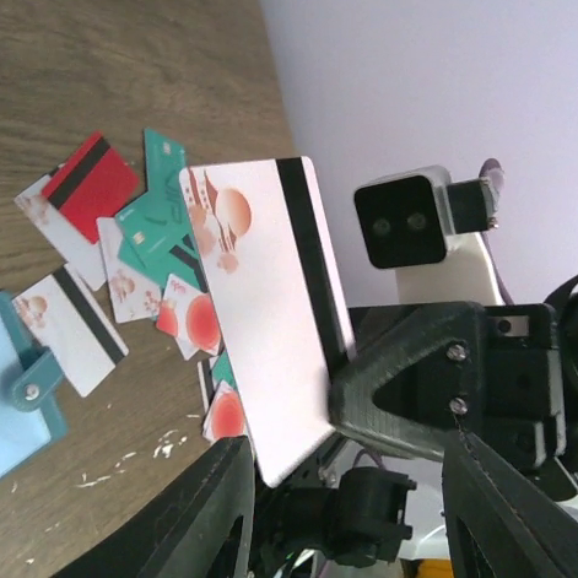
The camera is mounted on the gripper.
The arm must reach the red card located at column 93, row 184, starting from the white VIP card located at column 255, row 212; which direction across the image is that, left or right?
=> Left.
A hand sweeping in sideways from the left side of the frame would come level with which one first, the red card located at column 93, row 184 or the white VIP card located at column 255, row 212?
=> The red card.
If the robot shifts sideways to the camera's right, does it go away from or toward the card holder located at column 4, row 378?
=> Away from.
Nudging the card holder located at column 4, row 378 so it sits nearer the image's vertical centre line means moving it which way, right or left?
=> Right.
